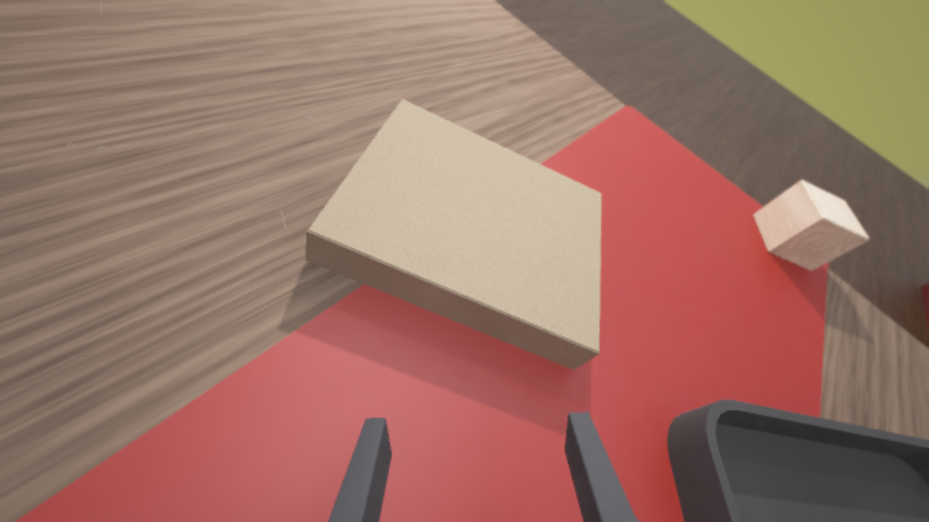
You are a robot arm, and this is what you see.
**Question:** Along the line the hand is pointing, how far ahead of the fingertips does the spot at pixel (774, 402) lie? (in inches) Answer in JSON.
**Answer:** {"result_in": 2.7}

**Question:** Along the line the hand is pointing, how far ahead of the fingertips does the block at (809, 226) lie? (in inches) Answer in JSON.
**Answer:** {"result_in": 6.8}

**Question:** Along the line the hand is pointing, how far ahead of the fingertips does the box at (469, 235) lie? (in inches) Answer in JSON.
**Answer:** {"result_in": 2.9}

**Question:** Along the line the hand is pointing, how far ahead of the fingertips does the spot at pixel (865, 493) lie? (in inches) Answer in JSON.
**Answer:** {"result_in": 1.4}

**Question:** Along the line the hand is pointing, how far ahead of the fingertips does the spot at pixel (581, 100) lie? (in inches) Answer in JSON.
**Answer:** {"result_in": 11.0}

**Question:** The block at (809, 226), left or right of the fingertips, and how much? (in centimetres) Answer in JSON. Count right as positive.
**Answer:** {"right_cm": 23.7}

